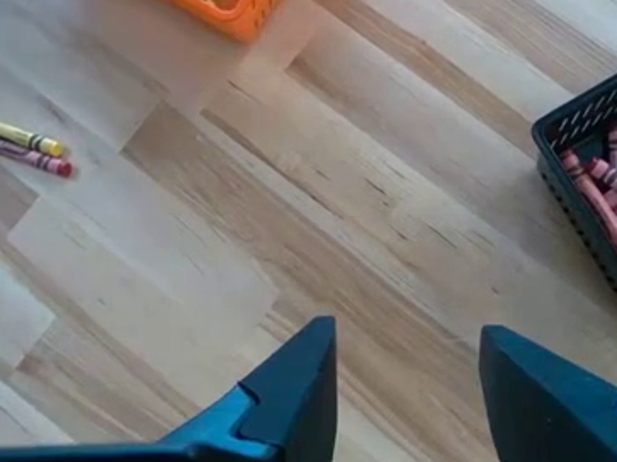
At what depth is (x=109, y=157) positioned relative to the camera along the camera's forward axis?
0.316 m

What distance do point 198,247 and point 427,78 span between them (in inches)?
6.13

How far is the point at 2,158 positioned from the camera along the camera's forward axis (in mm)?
322

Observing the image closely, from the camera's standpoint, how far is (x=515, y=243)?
0.286m

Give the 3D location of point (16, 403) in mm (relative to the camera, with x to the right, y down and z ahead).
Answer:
(-152, 91, 302)

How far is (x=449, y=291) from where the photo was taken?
0.940 feet

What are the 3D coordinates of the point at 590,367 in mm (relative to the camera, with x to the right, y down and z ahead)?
(149, 72, 273)

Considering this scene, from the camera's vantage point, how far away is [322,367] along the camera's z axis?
0.082 meters

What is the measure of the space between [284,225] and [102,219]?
0.099 metres

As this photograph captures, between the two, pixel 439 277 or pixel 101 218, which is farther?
pixel 101 218

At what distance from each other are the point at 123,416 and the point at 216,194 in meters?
0.127

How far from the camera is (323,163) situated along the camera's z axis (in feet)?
0.994

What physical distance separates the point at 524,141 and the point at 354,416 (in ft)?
0.571

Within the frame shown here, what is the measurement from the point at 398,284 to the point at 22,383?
205 mm

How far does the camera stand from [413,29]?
1.011 ft

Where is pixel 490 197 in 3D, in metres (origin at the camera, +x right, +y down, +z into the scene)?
(0.099, -0.018, 0.291)

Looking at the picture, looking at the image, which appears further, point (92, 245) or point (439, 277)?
point (92, 245)

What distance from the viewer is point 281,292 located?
296mm

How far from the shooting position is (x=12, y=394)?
30.3 centimetres

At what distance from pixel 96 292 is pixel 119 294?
0.013m
